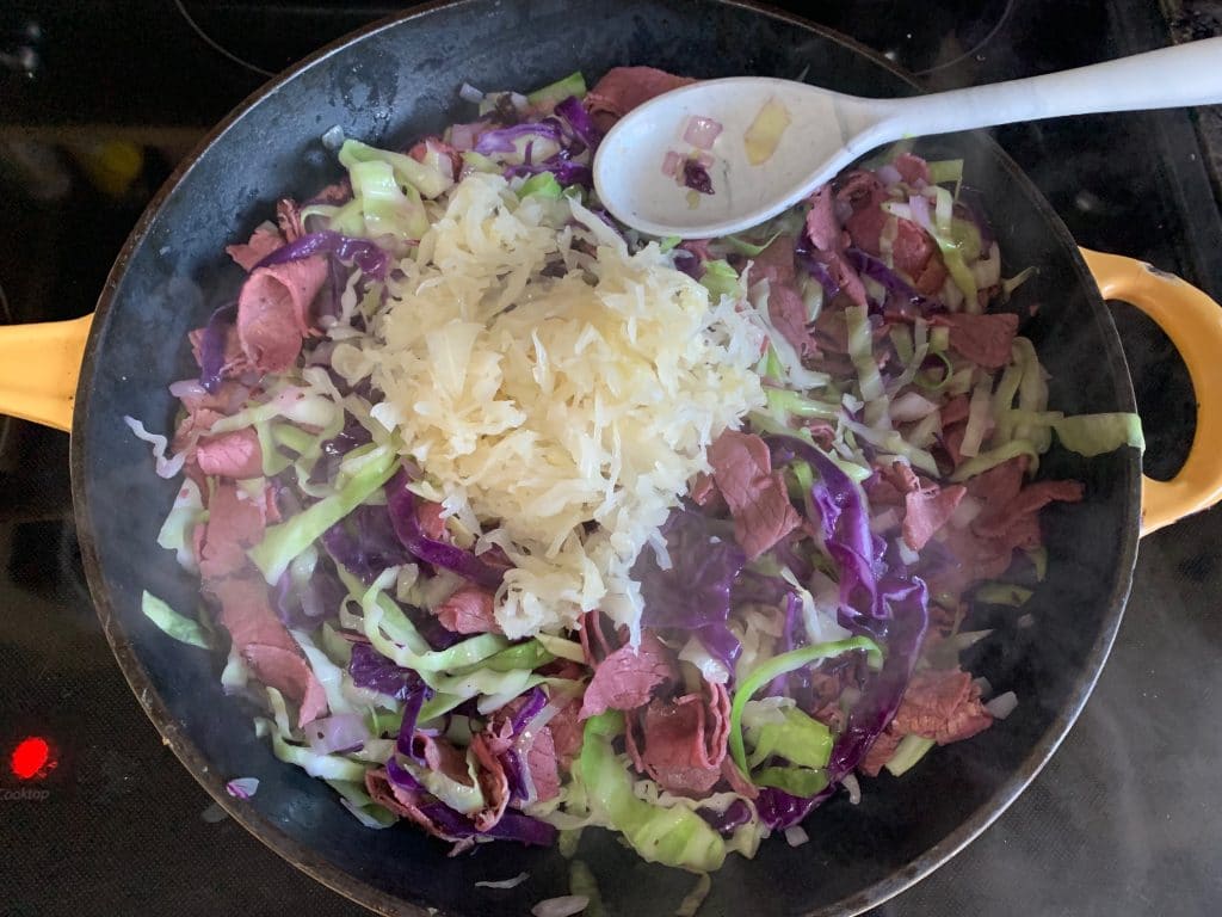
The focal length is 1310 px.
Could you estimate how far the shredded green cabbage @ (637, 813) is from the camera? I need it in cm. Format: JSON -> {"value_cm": 37.7}
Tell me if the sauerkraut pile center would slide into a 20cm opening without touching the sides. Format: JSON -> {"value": true}
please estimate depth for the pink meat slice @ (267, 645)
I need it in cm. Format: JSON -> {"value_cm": 38.0}
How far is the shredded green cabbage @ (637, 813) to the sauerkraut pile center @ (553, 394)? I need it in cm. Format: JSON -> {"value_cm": 12.3}
